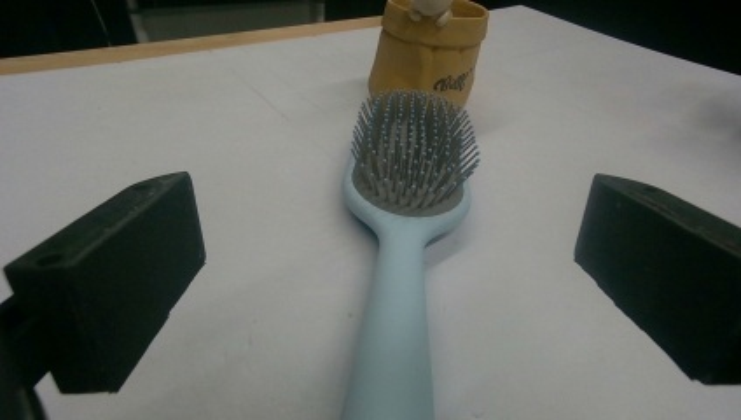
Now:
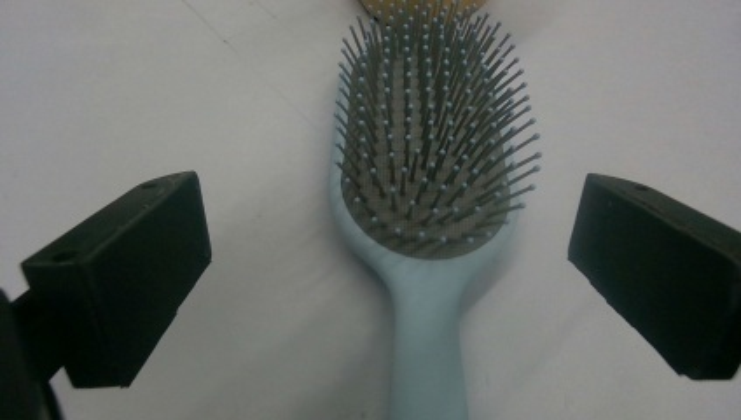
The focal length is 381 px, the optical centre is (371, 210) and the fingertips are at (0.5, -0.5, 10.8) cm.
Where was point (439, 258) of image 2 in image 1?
[413, 215]
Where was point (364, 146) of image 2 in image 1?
[369, 157]
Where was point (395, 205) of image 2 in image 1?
[385, 184]
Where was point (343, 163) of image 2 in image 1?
[355, 164]
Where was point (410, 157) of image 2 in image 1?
[399, 161]
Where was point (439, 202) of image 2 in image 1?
[415, 182]
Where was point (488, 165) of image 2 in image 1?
[449, 167]
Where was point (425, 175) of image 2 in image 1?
[409, 168]
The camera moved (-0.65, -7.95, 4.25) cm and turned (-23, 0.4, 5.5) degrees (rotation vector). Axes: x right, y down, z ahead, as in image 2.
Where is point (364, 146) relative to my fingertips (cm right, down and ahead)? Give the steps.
Same point in image 1: (369, 157)
Lens distortion: small
Corrected for the turn = (369, 157) rotated by (23, -0.4, -5.5) degrees = (352, -17)
Parallax in y = -17 − 146 = -163 px
Pixels from centre = -17 − 210 = -227 px
Depth = (focal length × move down − pixels from centre × move ahead) / parallax = (381 × (-7.95) − (-227) × 4.25) / (-163) = (-3028.95 − (-964.75)) / (-163) = -2064.2 / (-163) = 12.7 cm
Right of the camera = (x − centre x) × depth / focal length = (364 − 371) × 12.7 / 381 = -0.2 cm
Down from the camera = (y − centre y) × depth / focal length = (146 − 210) × 12.7 / 381 = -2.1 cm
Offset = (right, down, depth) − fingertips = (-0.2, -2.1, 12.7) − (0.5, -0.5, 10.8) = (-0.7, -1.6, 1.9) cm
Between the fingers? no
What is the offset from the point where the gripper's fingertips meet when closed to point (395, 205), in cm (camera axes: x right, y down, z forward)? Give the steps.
Same point in image 1: (385, 184)
Lens distortion: small
Corrected for the turn = (385, 184) rotated by (23, -0.4, -5.5) degrees = (373, 16)
Parallax in y = 16 − 205 = -189 px
Pixels from centre = 16 − 210 = -194 px
Depth = (focal length × move down − pixels from centre × move ahead) / parallax = (381 × (-7.95) − (-194) × 4.25) / (-189) = (-3028.95 − (-824.5)) / (-189) = -2204.45 / (-189) = 11.7 cm
Right of the camera = (x − centre x) × depth / focal length = (395 − 371) × 11.7 / 381 = 0.7 cm
Down from the camera = (y − centre y) × depth / focal length = (205 − 210) × 11.7 / 381 = -0.2 cm
Offset = (right, down, depth) − fingertips = (0.7, -0.2, 11.7) − (0.5, -0.5, 10.8) = (0.2, 0.3, 0.9) cm
Between the fingers? maybe
